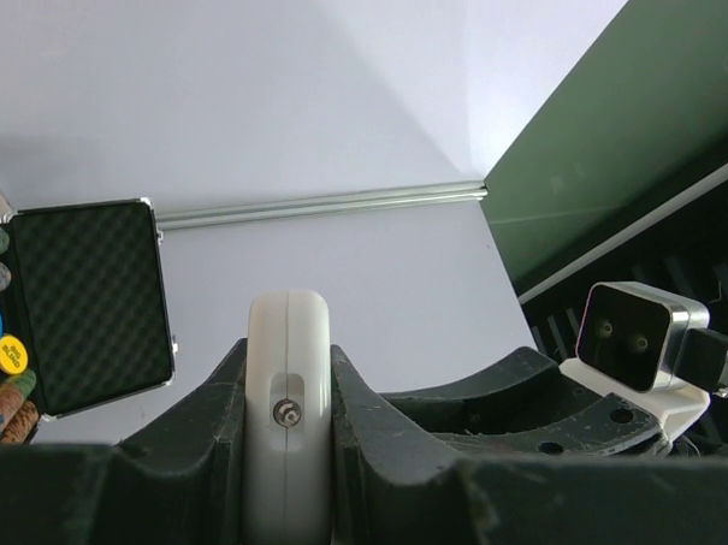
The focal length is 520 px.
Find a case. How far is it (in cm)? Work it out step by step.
Position in the image: (82, 300)
Edges: (21, 211), (42, 418)
Size in pixels = √((42 − 21)² + (418 − 211)²) = 208 px
Real size ≈ 29.4 cm
Distance = focal length × real size / size in pixels = 520 × 29.4 / 208 = 73.5 cm
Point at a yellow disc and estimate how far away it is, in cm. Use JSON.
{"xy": [11, 354], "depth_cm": 66.0}
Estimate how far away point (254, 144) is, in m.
0.888
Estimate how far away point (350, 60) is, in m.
0.747
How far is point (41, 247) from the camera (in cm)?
72.4
